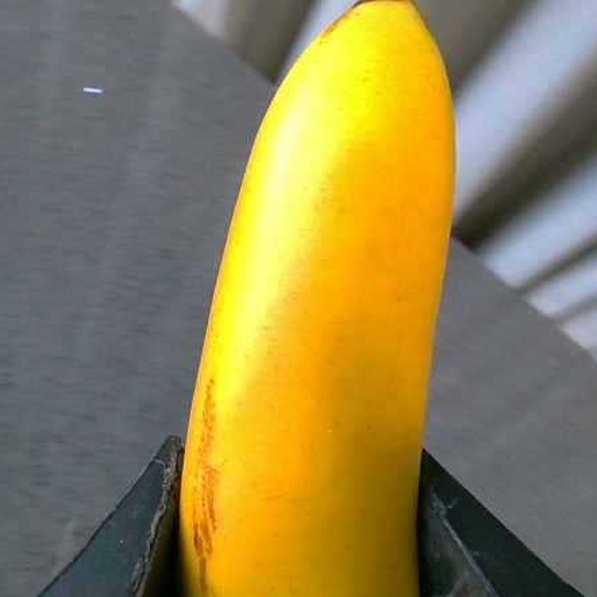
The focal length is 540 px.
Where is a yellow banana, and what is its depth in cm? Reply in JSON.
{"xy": [301, 469], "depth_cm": 6.9}
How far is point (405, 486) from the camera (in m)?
0.07
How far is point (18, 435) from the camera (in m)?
0.25
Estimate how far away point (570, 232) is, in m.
0.39
